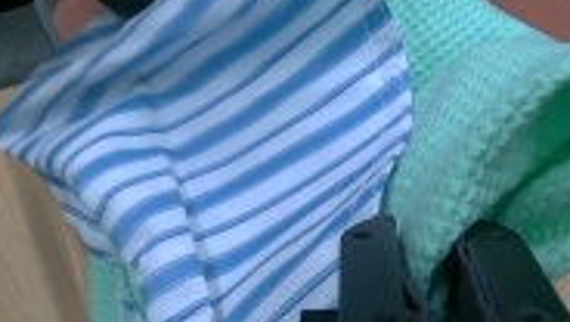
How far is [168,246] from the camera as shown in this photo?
0.122 meters

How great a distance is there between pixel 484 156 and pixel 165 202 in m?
0.063

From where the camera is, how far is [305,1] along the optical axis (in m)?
0.141

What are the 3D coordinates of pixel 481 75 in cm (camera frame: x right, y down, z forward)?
(3.0, -1.3, 10.2)

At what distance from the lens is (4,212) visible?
0.351 meters

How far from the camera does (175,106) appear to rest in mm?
143

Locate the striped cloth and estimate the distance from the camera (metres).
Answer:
(224, 165), 0.138 metres

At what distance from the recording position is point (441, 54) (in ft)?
0.470

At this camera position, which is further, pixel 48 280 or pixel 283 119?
pixel 48 280

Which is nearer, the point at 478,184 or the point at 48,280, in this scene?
the point at 478,184

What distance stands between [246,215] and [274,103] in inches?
1.00

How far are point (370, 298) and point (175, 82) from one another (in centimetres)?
7.9

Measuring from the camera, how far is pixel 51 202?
0.353 meters

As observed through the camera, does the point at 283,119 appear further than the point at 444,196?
Yes

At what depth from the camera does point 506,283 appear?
0.078 metres

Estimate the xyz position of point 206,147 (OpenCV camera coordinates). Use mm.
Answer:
(-16, -3, 140)

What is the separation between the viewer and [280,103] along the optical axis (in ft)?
0.464

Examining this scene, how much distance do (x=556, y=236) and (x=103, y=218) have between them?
0.270 feet
